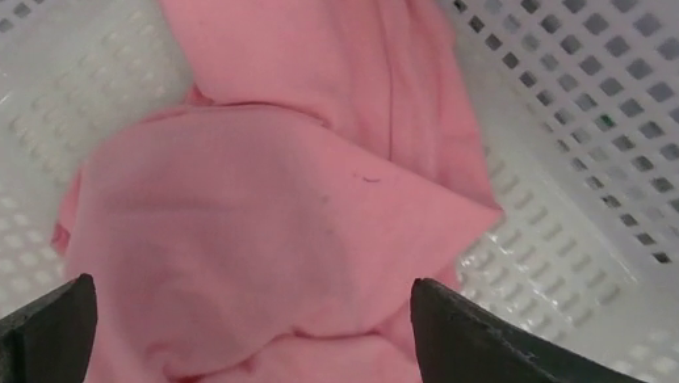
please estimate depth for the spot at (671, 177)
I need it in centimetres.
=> around 22.7 centimetres
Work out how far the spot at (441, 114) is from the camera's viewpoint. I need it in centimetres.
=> around 25.4 centimetres
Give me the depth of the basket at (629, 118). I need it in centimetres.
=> around 22.6 centimetres
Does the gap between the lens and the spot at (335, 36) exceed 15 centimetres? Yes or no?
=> yes
